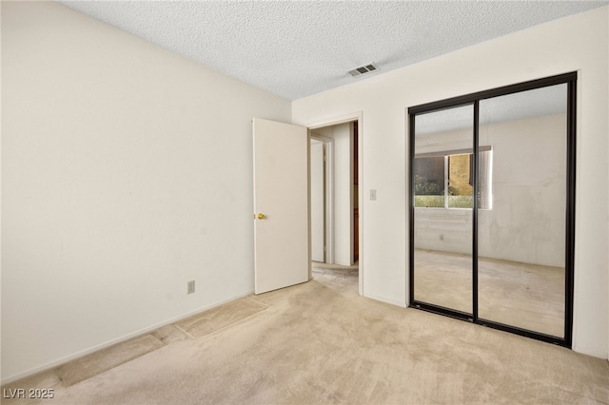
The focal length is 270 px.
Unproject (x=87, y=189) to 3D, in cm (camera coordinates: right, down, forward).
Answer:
(-162, -10, 203)

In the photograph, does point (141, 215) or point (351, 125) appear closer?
point (141, 215)

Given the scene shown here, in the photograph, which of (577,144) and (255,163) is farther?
(255,163)

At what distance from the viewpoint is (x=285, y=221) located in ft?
11.4

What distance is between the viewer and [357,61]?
8.79 feet

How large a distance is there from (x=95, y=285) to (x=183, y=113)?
64.7 inches

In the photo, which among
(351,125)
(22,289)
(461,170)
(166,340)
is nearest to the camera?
(22,289)

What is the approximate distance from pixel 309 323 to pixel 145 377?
4.33 feet

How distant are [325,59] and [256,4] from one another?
3.09 ft

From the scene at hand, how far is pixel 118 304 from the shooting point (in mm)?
2197

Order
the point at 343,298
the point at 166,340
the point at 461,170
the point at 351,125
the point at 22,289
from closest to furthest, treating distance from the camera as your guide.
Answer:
the point at 22,289 < the point at 166,340 < the point at 461,170 < the point at 343,298 < the point at 351,125

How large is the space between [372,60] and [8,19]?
2695 millimetres

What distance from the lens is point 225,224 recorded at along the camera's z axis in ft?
9.89

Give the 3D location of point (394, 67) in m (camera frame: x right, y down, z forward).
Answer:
(0.93, -1.40, 2.83)

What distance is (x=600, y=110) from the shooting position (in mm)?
1911

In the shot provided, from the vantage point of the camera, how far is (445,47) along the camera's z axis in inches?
96.1

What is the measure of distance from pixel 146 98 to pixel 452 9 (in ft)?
8.24

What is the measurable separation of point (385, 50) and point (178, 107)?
200cm

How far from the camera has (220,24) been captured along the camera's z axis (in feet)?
6.88

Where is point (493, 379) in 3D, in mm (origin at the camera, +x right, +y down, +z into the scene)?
(1201, 1129, 1730)

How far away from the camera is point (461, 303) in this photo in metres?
2.72

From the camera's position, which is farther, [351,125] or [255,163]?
[351,125]

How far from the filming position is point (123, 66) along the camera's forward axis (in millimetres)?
2217
